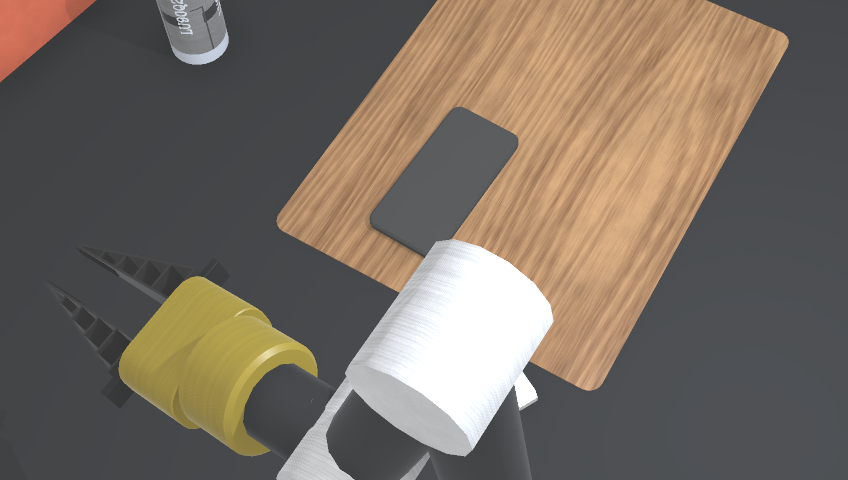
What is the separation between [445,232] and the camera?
3.198 ft

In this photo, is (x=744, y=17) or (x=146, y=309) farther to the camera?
(x=744, y=17)

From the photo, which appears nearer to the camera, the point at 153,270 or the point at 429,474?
the point at 153,270

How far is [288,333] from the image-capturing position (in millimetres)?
943

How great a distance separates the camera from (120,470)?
2.922ft

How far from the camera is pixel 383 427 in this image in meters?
0.546

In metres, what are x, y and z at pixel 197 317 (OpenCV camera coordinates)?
(-0.138, 0.047, 0.710)

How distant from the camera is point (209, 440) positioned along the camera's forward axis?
0.901 m

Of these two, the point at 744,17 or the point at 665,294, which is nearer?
the point at 665,294

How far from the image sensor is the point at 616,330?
0.939 meters

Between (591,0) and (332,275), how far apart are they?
370 mm

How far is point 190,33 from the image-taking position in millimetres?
1033

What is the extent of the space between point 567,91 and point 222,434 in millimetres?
517

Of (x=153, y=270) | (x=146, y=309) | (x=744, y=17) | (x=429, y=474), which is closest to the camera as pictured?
(x=153, y=270)

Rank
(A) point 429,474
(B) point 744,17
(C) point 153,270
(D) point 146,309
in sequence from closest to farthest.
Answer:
(C) point 153,270
(A) point 429,474
(D) point 146,309
(B) point 744,17

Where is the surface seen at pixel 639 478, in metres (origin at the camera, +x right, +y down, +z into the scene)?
(0.163, 0.180, 0.882)

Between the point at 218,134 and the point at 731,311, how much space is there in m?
0.465

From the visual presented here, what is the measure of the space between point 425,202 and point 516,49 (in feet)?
0.613

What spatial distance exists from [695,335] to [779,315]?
7.2 centimetres

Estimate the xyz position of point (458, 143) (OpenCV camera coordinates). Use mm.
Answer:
(30, -84, 1017)

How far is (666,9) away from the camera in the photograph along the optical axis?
3.591 ft

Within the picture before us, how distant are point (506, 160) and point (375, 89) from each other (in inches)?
5.54

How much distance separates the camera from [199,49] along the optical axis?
3.458ft
